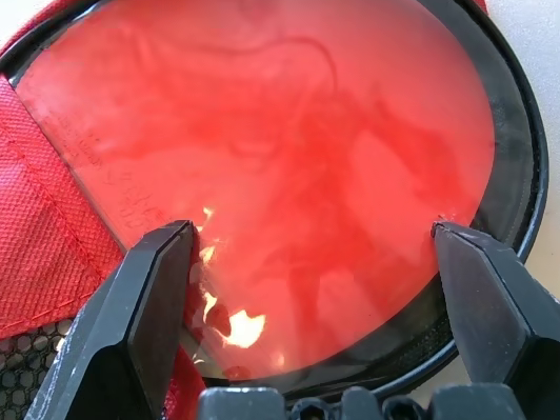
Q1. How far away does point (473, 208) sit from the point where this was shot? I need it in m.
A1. It's roughly 0.130 metres from the lens.

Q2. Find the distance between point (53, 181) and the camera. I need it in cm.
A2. I'd estimate 11.4 centimetres.

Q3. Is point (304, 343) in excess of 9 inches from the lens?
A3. No.

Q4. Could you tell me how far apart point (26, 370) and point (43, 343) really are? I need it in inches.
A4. About 0.3 inches, straight-line.

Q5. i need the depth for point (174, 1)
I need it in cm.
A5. Approximately 15.2 centimetres.

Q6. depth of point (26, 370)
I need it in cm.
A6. I'd say 9.8 centimetres.

